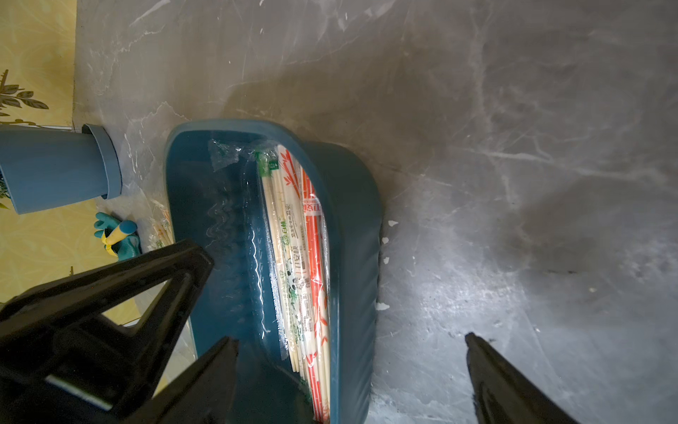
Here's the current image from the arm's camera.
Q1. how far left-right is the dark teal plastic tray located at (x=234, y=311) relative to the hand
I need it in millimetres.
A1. left: 111 mm

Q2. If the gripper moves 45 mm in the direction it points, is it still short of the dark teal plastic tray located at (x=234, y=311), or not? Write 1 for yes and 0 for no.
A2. 1

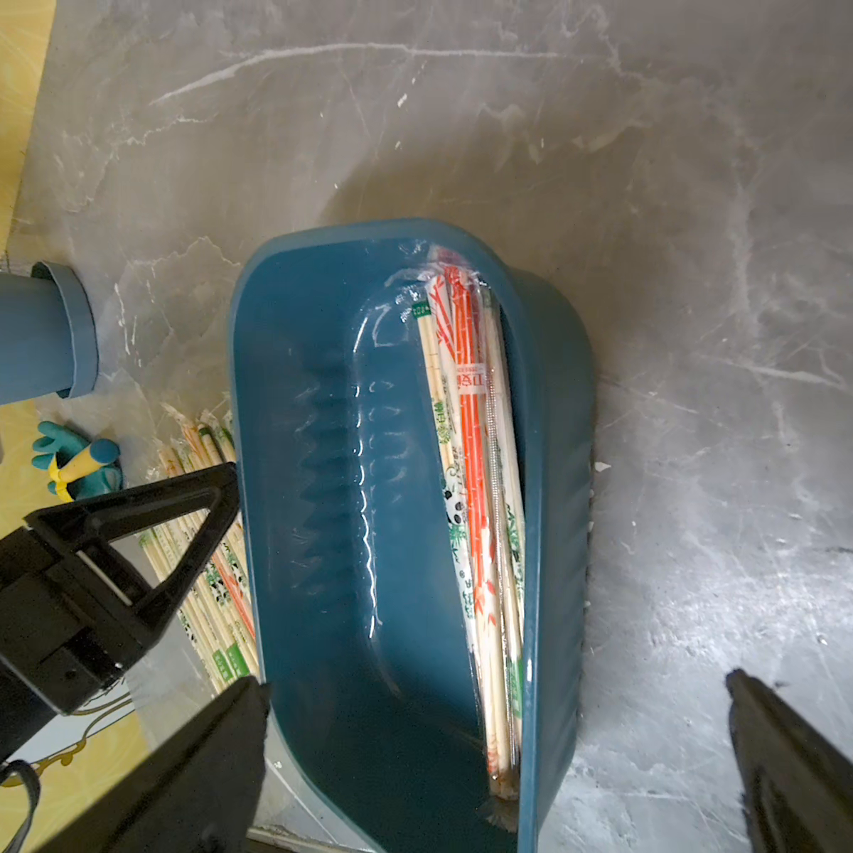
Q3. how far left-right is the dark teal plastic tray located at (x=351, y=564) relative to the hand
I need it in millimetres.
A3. left: 74 mm

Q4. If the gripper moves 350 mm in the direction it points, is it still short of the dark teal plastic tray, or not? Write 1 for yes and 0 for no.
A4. 0

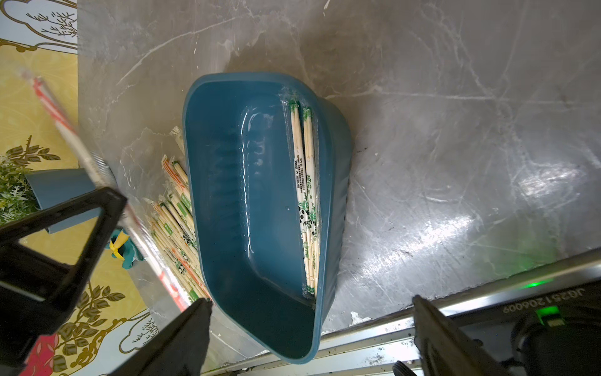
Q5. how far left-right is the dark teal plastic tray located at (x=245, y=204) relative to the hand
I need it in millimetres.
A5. left: 77 mm

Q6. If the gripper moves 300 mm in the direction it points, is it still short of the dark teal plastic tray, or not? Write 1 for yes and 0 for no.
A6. 0

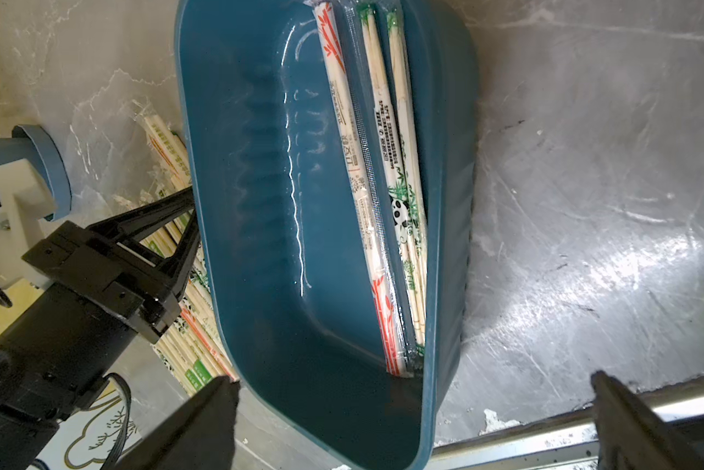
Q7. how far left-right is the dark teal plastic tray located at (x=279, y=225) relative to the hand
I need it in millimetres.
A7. left: 87 mm

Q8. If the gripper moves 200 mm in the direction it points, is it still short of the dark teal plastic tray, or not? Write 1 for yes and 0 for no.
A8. 0

